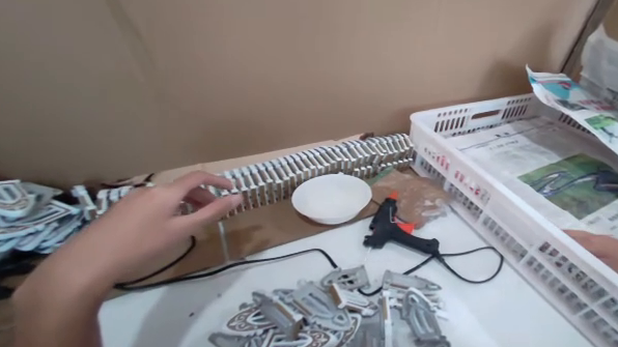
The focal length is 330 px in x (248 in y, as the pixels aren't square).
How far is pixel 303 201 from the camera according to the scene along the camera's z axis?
21.02 inches

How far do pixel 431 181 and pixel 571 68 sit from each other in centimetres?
52.7

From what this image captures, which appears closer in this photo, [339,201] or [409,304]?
[409,304]

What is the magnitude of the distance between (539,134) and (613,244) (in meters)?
0.399

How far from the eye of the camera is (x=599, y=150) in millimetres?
514

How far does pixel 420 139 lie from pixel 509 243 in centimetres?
26.9

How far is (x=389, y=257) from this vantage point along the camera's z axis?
0.478 metres

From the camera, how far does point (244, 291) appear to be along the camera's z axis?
0.478m

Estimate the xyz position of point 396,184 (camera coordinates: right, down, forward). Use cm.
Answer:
(14.8, 2.8, 55.9)

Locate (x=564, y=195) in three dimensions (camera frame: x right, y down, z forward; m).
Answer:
(0.417, 0.057, 0.457)

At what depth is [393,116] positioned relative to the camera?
2.004 ft

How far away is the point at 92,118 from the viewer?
1.594 ft

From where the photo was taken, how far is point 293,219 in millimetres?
556

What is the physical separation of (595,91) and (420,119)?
1.339ft

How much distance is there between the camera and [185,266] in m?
0.523

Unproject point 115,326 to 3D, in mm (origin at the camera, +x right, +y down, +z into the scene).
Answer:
(-196, 217, 473)

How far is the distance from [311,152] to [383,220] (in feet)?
0.671

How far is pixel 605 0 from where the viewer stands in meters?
0.470

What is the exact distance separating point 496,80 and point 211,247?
652 millimetres
